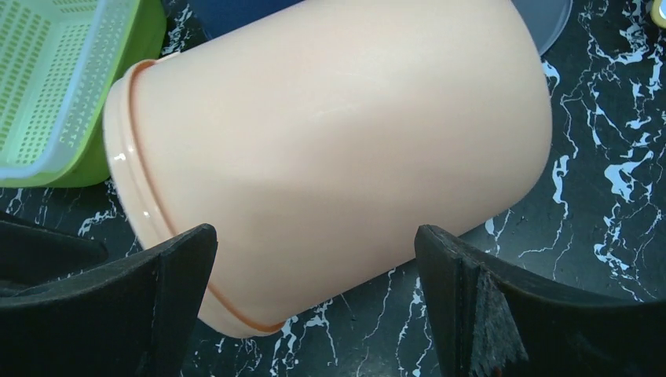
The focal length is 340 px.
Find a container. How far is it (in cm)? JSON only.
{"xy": [330, 149], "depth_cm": 18.2}
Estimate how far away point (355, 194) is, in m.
0.192
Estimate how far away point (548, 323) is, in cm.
6.2
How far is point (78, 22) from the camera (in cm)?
57.3
